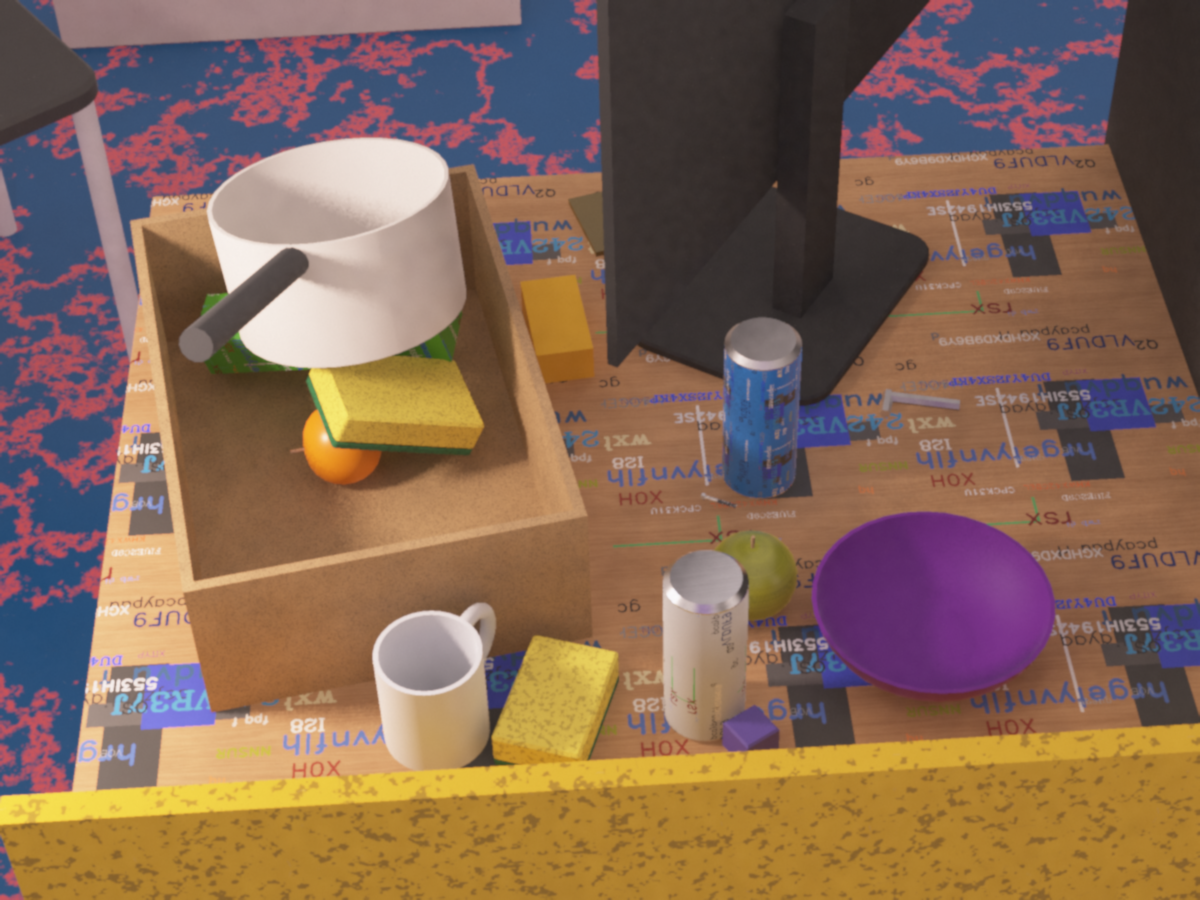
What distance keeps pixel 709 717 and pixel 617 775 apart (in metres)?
0.148

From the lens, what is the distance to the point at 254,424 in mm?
1683

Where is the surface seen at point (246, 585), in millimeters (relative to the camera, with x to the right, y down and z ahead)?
(-222, 85, 1417)

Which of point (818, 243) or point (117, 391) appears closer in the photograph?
point (818, 243)

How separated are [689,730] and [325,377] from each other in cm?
36.3

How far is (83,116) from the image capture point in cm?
262.8

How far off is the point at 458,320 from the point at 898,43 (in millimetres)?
1912

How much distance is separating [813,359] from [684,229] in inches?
8.30

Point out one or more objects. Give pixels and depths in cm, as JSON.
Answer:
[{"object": "hex key", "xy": [915, 401], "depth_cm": 167.9}, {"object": "pot", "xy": [339, 279], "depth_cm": 151.3}]

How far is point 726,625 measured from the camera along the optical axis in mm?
1384

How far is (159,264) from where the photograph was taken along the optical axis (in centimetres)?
169.7

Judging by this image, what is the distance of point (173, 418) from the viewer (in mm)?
1595

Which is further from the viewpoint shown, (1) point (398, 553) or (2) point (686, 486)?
(2) point (686, 486)

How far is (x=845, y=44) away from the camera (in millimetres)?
1615

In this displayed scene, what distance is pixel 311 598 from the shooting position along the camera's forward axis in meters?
1.439

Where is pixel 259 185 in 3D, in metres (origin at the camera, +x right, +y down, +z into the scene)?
(-0.246, -0.191, 1.629)

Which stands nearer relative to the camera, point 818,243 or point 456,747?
point 456,747

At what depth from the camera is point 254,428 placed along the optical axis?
1680mm
